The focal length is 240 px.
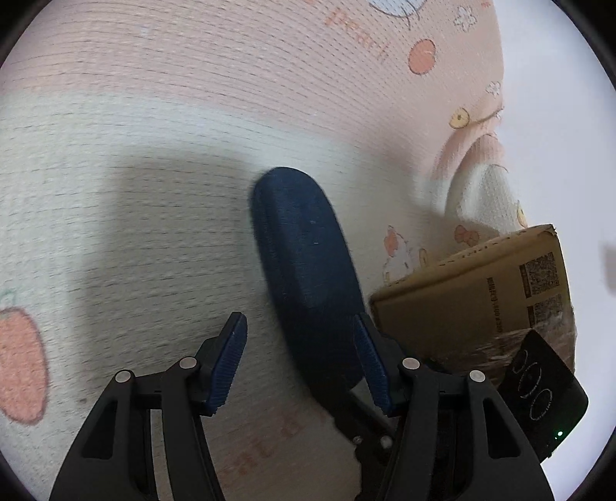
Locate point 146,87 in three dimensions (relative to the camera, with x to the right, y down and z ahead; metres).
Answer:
(-0.110, -0.117, 0.103)

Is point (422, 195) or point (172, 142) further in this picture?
point (422, 195)

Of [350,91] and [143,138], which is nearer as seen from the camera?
[143,138]

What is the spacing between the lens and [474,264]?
14.9cm

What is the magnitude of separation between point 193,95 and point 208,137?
0.041m

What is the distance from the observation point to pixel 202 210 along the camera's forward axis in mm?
130

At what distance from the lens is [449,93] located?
29.7 cm

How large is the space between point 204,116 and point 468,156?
496 millimetres

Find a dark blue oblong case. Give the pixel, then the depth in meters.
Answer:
[308, 270], 0.148 meters

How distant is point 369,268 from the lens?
0.771 ft

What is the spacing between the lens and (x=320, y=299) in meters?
0.148

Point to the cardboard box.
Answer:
(485,301)

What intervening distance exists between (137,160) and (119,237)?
0.049 metres

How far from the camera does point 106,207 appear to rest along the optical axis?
89 mm

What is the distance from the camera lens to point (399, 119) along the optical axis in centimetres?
29.1

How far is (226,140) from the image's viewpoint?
14.9 cm

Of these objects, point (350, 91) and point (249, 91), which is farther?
point (350, 91)

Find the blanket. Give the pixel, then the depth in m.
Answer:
(154, 154), 0.112 m

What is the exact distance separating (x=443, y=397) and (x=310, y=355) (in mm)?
92

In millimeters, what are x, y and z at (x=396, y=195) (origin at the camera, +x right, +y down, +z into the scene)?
(143, -95, 345)
